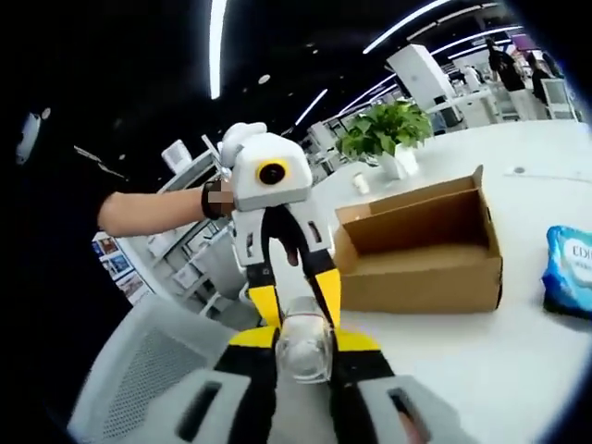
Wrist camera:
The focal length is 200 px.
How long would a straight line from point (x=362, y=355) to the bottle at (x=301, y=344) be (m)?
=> 0.029 m
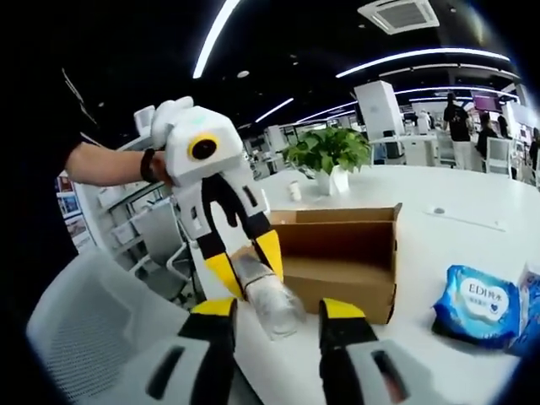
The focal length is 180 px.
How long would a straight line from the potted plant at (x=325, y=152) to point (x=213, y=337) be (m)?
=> 0.678 m
